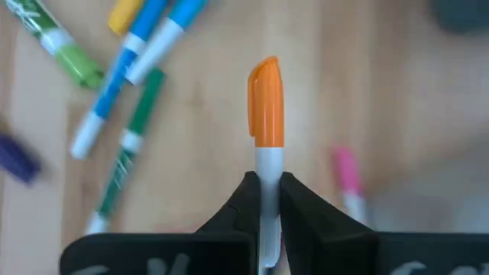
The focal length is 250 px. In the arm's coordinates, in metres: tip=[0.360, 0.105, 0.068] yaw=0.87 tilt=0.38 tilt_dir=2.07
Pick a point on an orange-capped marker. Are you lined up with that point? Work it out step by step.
Orange-capped marker: at (266, 114)
Going straight down, the gripper lands at: (244, 162)
Error right in the image ≈ -0.004 m
Error up in the image ≈ 0.028 m
Image right, in the arm's axes = (cos(yaw), sin(yaw)) = (cos(0.87), sin(0.87)) = (0.645, 0.764)
Image up, in the arm's axes = (-sin(yaw), cos(yaw)) = (-0.764, 0.645)
Move = error right × image right + error up × image up = -0.004 × (0.645, 0.764) + 0.028 × (-0.764, 0.645) = (-0.024, 0.015) m
Target = tip + move = (0.360, 0.105) + (-0.024, 0.015) = (0.336, 0.120) m
Distance to move = √((-0.024)² + 0.015²) = 0.028 m
Lined up (within 0.02 m)? 0.028 ≥ 0.02, so no
